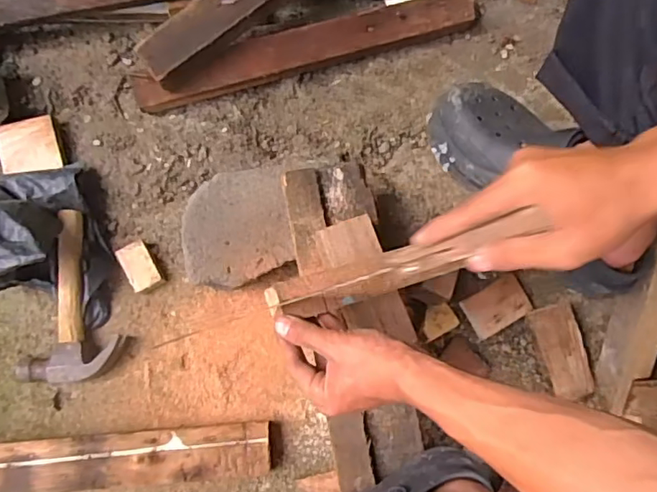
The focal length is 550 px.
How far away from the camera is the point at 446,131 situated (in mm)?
567

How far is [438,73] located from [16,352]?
68.2 cm

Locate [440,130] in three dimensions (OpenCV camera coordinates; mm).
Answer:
(120, -123, 582)

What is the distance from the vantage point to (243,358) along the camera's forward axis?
2.286 ft

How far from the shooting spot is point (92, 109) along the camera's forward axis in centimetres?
78.4

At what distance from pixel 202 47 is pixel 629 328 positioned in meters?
0.617

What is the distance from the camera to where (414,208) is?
745mm

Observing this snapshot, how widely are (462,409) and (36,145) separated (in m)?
0.658

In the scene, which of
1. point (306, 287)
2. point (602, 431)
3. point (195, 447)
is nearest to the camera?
point (602, 431)

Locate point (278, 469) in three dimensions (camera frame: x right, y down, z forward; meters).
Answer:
(-0.061, 0.271, 0.668)

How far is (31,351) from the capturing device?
2.310 feet

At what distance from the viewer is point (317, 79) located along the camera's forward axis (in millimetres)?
810

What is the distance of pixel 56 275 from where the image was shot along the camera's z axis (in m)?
0.700

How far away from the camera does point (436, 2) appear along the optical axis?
2.537ft

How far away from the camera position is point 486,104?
566 millimetres

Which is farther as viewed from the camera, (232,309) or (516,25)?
(516,25)

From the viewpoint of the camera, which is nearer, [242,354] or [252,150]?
[242,354]

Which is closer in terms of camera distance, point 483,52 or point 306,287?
point 306,287

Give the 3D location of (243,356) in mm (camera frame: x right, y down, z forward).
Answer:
(-107, 140, 697)

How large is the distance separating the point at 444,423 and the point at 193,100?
0.575 m

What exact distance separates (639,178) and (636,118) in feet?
0.549

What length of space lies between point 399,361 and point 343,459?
0.676 feet

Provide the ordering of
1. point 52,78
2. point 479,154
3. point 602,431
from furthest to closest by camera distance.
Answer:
point 52,78, point 479,154, point 602,431
